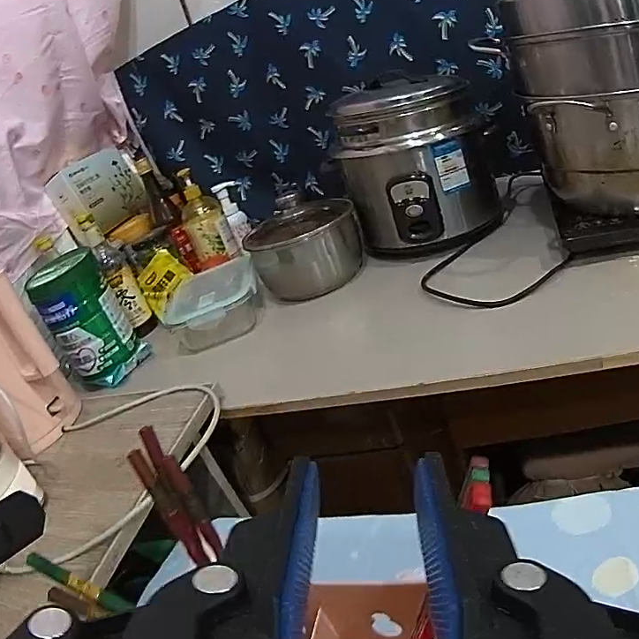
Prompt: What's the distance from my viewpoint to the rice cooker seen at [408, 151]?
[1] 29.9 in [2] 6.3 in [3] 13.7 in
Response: 1

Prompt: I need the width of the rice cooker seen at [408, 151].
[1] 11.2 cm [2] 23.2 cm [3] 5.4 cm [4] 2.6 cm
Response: 2

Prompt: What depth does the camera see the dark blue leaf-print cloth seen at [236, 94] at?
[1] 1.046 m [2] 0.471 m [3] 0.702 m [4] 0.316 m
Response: 1

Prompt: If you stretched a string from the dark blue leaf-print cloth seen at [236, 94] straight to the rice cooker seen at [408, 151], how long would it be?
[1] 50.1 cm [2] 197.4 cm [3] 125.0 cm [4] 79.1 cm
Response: 1

